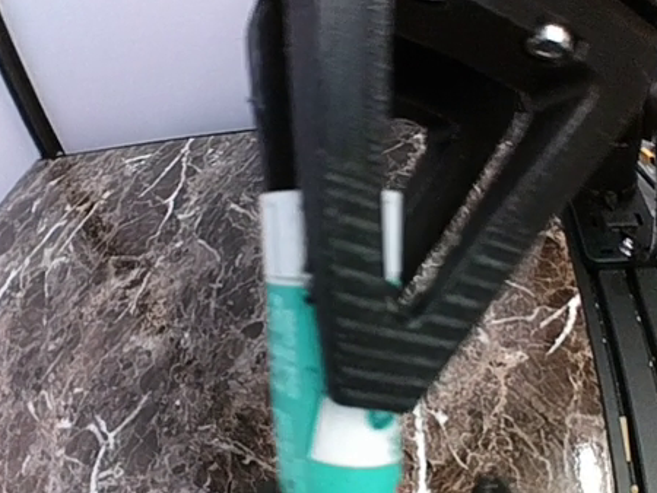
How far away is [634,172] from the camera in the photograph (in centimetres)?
35.0

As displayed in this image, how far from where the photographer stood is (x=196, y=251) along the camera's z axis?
0.448 meters

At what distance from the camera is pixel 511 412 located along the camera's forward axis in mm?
280

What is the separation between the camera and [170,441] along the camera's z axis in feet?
1.027

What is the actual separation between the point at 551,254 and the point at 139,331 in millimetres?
336

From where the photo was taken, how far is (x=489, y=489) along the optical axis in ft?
0.262

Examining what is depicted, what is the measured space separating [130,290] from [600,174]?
0.415 m

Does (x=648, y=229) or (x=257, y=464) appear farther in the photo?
(x=648, y=229)

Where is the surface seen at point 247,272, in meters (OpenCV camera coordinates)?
(-0.068, 0.021, 0.417)

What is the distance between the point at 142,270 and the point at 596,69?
17.17 inches

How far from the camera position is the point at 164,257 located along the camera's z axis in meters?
0.452

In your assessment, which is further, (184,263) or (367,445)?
(184,263)

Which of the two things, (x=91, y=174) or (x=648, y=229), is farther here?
(x=91, y=174)

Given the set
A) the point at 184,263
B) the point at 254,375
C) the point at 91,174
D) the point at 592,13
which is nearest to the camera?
the point at 592,13

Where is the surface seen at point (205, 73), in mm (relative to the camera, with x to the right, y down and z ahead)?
(-167, -228, 627)

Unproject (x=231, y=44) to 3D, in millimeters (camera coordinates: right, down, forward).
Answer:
(-126, -254, 594)

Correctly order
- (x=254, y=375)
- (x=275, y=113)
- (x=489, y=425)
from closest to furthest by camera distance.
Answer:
(x=275, y=113) < (x=489, y=425) < (x=254, y=375)

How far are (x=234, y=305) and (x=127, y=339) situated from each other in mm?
96

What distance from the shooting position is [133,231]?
1.613 feet

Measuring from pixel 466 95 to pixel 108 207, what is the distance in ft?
1.698

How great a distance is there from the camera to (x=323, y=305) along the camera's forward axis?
2.78 inches

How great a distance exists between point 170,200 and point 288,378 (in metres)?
0.472

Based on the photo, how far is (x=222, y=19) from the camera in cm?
57.1
